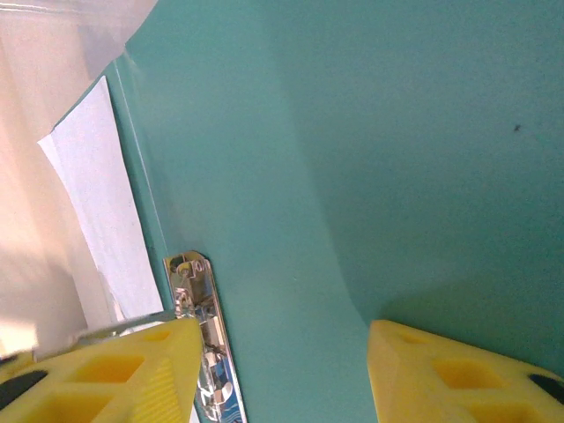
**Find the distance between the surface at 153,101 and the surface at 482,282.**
about 5.9 inches

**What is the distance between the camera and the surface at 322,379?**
about 4.5 inches

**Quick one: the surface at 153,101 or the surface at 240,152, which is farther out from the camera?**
the surface at 153,101

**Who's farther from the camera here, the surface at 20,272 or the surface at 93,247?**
the surface at 20,272

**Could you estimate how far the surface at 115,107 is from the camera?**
about 7.9 inches

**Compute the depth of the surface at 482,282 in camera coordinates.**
about 2.6 inches

